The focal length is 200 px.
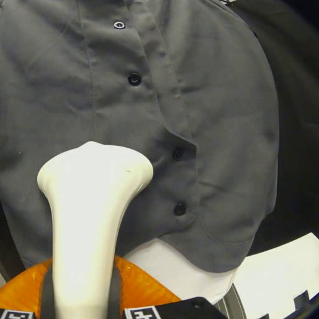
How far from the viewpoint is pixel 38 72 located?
190 mm

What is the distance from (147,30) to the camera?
8.69 inches

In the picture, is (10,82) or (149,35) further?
(149,35)

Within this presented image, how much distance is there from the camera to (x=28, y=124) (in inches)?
7.55

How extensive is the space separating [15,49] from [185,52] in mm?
222

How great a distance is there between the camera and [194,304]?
0.228 feet

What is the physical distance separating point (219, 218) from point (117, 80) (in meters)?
0.230

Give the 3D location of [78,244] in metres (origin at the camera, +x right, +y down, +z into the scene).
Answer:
(-0.043, 0.056, 0.100)

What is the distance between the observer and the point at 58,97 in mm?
201

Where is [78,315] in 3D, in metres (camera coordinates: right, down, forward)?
(-0.030, 0.089, 0.067)

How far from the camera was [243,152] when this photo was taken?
9.79 inches

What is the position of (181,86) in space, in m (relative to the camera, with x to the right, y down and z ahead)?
(0.034, -0.100, 0.237)

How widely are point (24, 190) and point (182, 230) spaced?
0.204 meters

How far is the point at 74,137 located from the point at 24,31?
0.629ft

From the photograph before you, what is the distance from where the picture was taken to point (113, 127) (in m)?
0.221

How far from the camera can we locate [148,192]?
23.3 cm

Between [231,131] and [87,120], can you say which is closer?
[87,120]

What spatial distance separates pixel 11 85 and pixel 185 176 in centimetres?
24.2

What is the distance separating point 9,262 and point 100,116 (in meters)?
0.298

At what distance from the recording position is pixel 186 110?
0.782 ft
